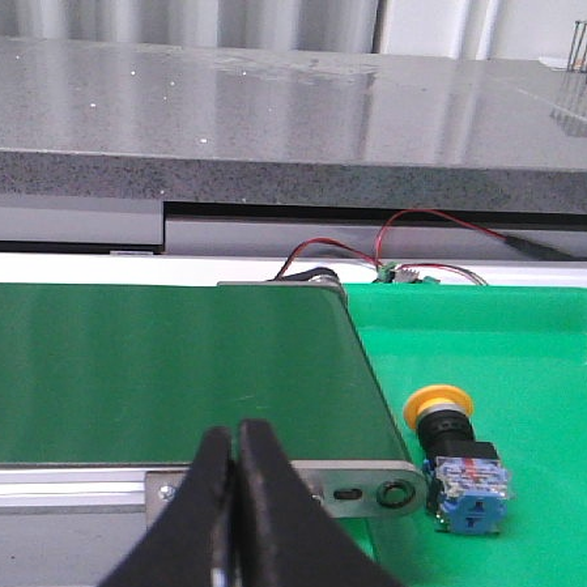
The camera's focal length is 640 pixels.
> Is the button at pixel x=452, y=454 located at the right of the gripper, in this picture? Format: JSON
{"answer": true}
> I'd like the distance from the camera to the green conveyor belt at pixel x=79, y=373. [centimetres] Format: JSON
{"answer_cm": 30.3}
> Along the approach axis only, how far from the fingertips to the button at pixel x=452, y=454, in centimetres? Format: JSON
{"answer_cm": 17.5}
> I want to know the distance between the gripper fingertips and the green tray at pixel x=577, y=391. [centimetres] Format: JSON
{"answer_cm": 37.6}
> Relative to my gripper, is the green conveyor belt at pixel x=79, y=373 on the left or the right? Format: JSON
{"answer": "left"}
